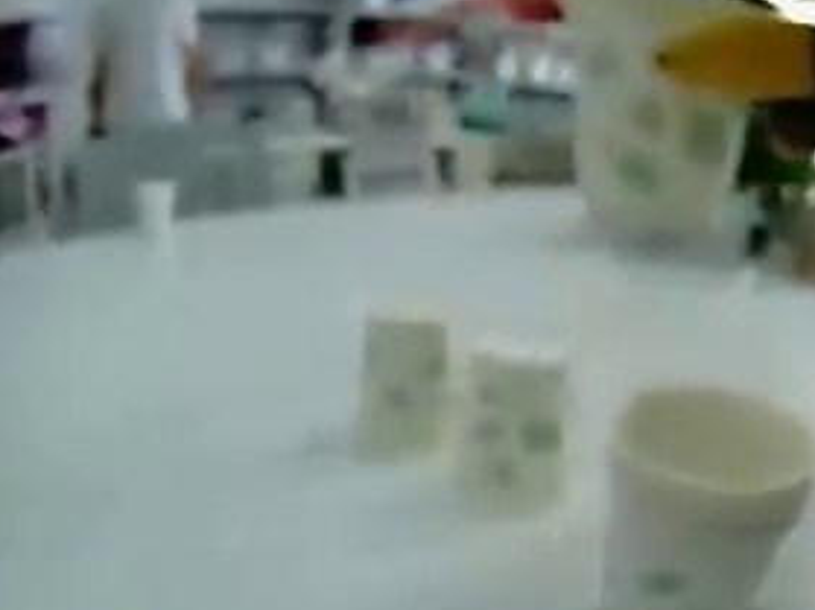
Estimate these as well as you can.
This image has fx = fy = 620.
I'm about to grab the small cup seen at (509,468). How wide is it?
about 5.0 cm
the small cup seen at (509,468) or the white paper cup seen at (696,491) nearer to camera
the white paper cup
